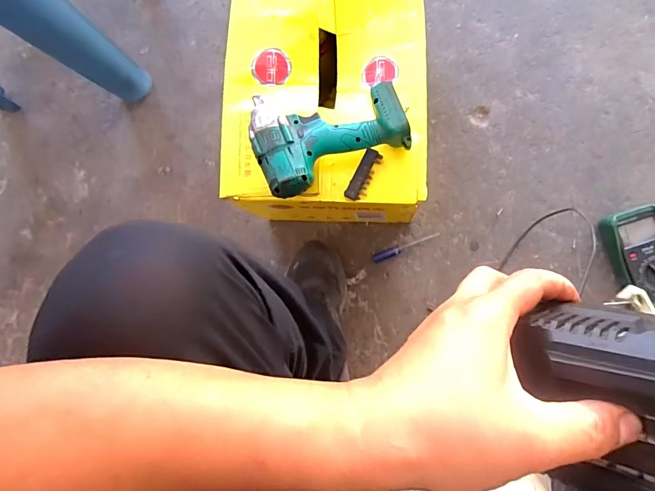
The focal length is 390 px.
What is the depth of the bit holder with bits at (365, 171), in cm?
52.6
